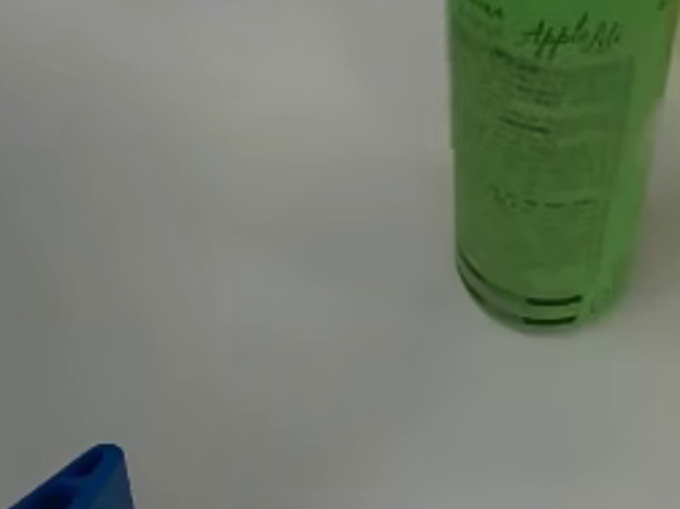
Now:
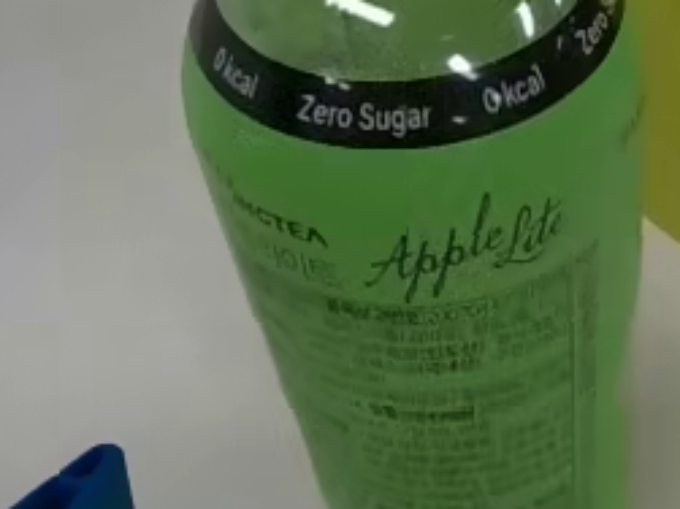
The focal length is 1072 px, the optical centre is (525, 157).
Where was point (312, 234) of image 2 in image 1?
[496, 12]
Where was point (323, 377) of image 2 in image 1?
[479, 96]
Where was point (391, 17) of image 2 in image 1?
out of view
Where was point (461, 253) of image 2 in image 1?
[566, 38]
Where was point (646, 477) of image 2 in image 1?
[651, 245]
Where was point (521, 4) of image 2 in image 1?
out of view
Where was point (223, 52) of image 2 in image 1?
out of view
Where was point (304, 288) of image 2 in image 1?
[484, 42]
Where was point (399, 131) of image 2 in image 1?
out of view
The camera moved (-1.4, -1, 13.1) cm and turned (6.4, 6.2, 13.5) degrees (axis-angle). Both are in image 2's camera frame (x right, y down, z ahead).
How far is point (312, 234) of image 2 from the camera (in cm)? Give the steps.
Match in image 1: (496, 12)
Lens distortion: small
Corrected for the turn = (496, 12) rotated by (-6.4, -6.2, -13.5) degrees = (362, 155)
Parallax in y = 155 - 234 = -79 px
Pixels from centre = 155 - 157 = -2 px
Depth = (focal length * move down - pixels from centre * move ahead) / parallax = (1072 * (-1) - (-2) * 13.1) / (-79) = (-1072 - (-26.2)) / (-79) = -1045.8 / (-79) = 13.2 cm
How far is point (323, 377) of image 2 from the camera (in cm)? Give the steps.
Match in image 1: (479, 96)
Lens distortion: small
Corrected for the turn = (479, 96) rotated by (-6.4, -6.2, -13.5) degrees = (364, 241)
Parallax in y = 241 - 377 = -136 px
Pixels from centre = 241 - 157 = 84 px
Depth = (focal length * move down - pixels from centre * move ahead) / parallax = (1072 * (-1) - 84 * 13.1) / (-136) = (-1072 - 1100.4) / (-136) = -2172.4 / (-136) = 16.0 cm
